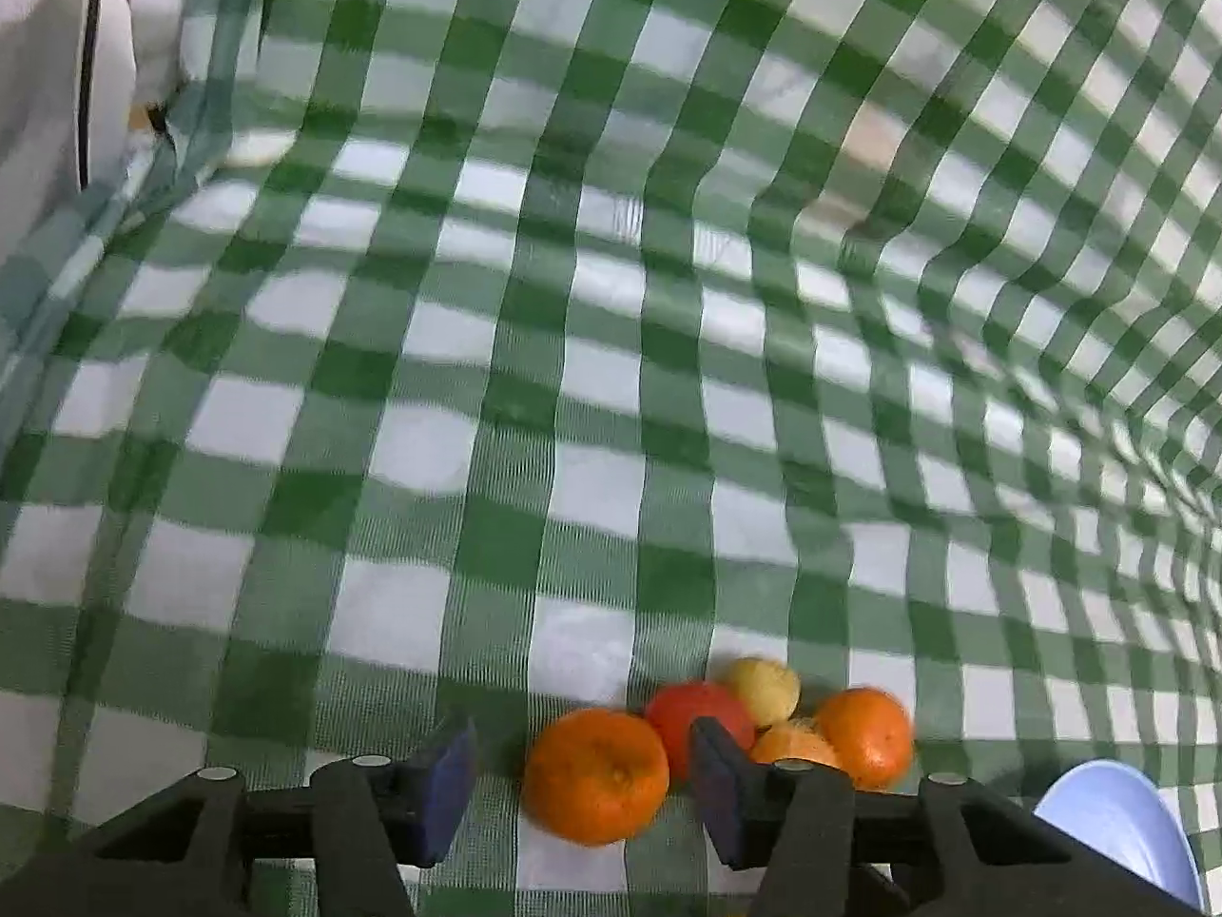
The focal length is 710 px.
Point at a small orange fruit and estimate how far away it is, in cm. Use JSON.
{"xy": [596, 768], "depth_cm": 17.2}
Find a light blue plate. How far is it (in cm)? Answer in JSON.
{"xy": [1104, 803], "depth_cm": 24.5}
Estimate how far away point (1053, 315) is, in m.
0.39
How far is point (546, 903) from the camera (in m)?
0.18
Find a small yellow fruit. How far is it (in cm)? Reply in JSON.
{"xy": [766, 687], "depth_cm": 21.1}
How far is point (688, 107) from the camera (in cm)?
30.1
